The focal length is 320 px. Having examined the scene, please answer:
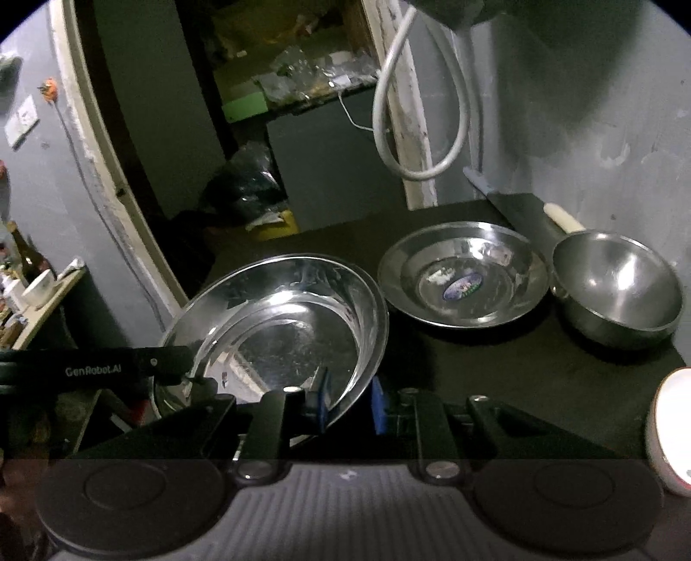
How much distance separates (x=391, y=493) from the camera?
0.05 meters

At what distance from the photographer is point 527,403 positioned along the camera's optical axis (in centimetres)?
18.4

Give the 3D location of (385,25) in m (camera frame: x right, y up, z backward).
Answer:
(0.069, 0.537, -0.452)

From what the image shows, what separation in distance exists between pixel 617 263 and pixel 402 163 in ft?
1.79

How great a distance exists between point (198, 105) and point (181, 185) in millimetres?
514

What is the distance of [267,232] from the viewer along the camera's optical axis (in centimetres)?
160.8

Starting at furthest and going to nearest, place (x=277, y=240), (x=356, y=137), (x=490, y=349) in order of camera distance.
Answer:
(x=356, y=137) → (x=277, y=240) → (x=490, y=349)

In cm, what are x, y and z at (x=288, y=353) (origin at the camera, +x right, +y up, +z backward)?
(-4.3, -3.7, -21.8)

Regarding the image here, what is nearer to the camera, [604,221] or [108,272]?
[604,221]

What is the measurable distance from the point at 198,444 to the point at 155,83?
1.81 meters

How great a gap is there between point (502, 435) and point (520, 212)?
0.37 metres

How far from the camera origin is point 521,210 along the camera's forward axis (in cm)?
36.2

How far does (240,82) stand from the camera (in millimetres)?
1477

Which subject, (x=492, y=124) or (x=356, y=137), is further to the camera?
(x=356, y=137)

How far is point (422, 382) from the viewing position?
22.0 cm

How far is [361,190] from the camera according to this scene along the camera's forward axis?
3.413ft

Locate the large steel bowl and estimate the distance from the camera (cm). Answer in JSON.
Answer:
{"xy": [276, 324], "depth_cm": 23.6}

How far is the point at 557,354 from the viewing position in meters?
0.20
